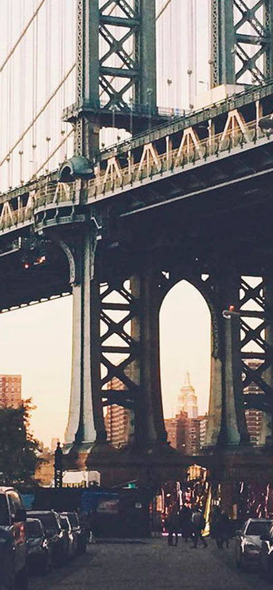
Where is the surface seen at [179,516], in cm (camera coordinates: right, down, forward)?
(205, 1062, 7949)

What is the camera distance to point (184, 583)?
3827 cm

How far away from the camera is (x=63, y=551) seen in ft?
155

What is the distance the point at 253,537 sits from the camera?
42920 millimetres

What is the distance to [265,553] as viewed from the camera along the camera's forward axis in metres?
38.5

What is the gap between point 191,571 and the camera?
4487 cm

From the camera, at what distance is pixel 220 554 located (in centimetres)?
5984

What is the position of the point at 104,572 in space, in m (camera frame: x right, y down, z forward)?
(-0.85, 7.45, 44.58)

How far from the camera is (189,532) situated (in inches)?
2955

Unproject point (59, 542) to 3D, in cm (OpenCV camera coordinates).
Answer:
(-212, 686, 4592)

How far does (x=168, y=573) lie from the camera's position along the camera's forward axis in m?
44.3

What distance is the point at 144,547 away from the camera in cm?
7136
